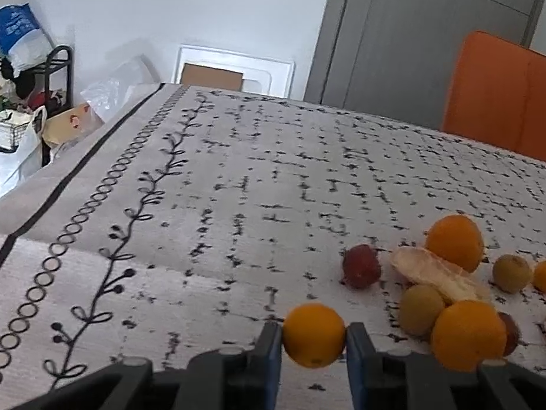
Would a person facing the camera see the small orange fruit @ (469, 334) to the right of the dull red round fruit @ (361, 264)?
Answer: No
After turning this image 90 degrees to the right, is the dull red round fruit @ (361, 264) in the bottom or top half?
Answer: Bottom
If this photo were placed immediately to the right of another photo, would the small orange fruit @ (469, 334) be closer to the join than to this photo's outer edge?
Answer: No
